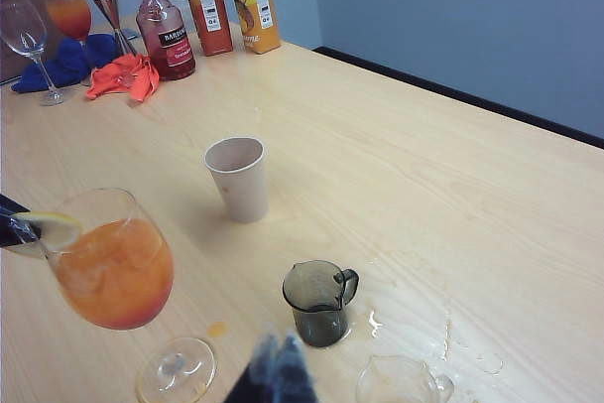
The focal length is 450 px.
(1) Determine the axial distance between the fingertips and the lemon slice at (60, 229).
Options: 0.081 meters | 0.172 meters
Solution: 0.172 meters
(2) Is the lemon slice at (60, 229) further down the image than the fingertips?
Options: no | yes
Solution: no
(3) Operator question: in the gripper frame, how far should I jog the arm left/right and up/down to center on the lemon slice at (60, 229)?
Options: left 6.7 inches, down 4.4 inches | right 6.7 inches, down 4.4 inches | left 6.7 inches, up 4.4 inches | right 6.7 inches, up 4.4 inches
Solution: left 6.7 inches, down 4.4 inches
